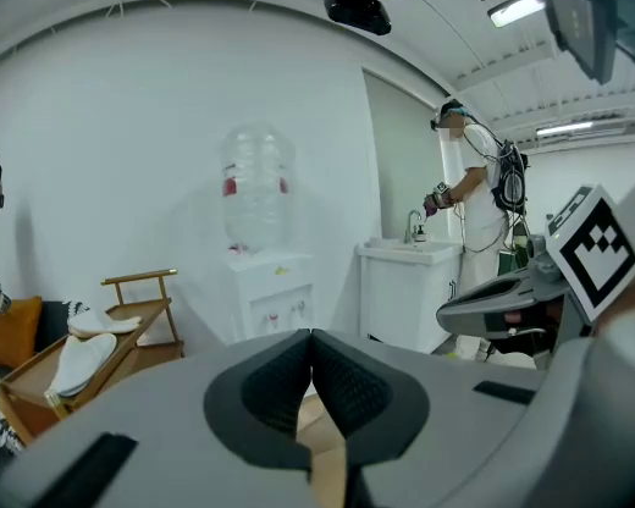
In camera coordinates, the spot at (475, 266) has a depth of 93 centimetres.
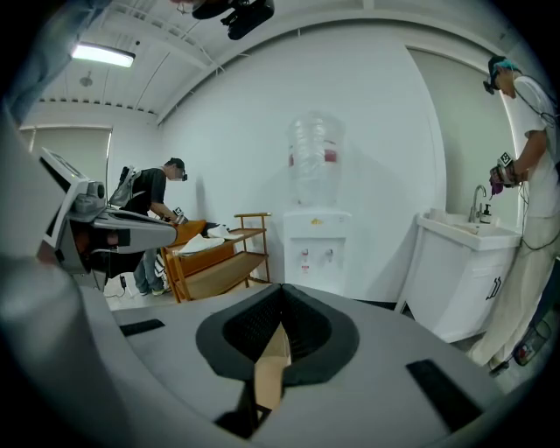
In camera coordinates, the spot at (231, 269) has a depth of 85 centimetres.
